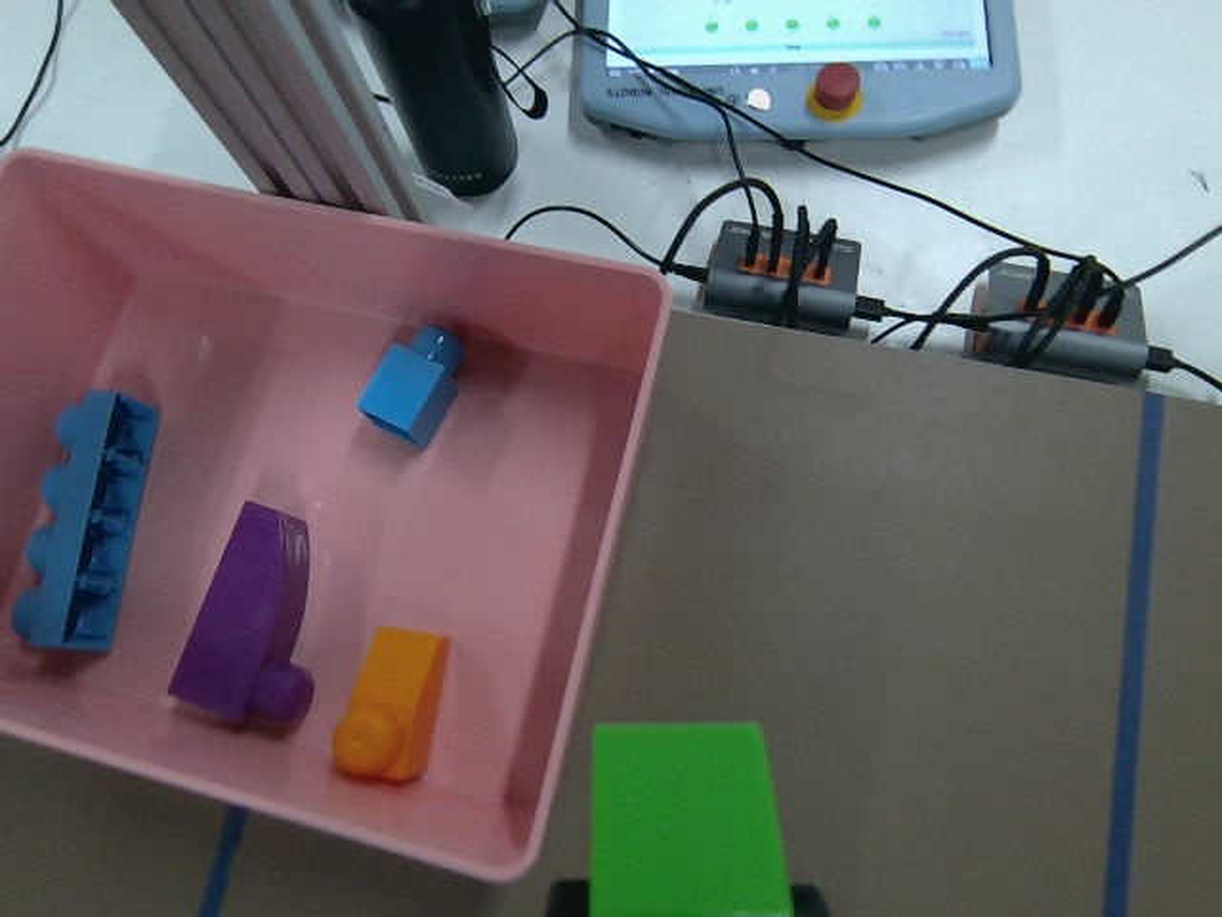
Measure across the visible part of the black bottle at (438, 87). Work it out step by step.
Actual size ≈ 6.7 cm
Edges: (396, 106), (496, 63)
Size in pixels = √((496 − 396)² + (106 − 63)²) = 109 px
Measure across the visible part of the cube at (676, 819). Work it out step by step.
Actual size ≈ 3.2 cm
Edges: (592, 819), (778, 819)
Size in pixels = 778 − 592 = 186 px
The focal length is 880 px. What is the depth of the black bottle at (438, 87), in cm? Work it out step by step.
Depth = focal length × actual size ÷ size in pixels = 880 × 6.7 ÷ 109 = 54.1 cm
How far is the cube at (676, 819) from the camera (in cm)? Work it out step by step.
Depth = focal length × actual size ÷ size in pixels = 880 × 3.2 ÷ 186 = 15.1 cm
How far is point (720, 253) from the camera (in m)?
0.578
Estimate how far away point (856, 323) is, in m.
0.575
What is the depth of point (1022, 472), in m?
0.442
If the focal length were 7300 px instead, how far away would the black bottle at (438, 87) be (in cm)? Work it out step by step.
Depth = focal length × actual size ÷ size in pixels = 7300 × 6.7 ÷ 109 = 448.7 cm
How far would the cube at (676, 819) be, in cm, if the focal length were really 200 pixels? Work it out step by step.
Depth = focal length × actual size ÷ size in pixels = 200 × 3.2 ÷ 186 = 3.4 cm
